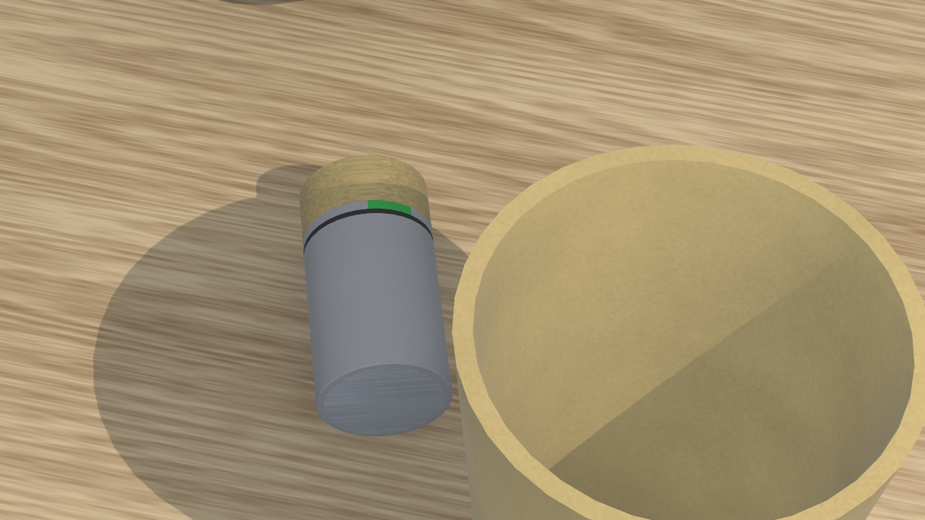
Seen from the camera, the spot at pixel [415, 396] lies at a depth of 404 mm.
Going straight from the spot at pixel [112, 258] to the battery at [373, 297] covers 65 mm.
The z-distance from the camera to the spot at pixel [888, 422] is 312 mm.
Between the spot at pixel [855, 254] and the spot at pixel [485, 189], the distance is 143 mm.
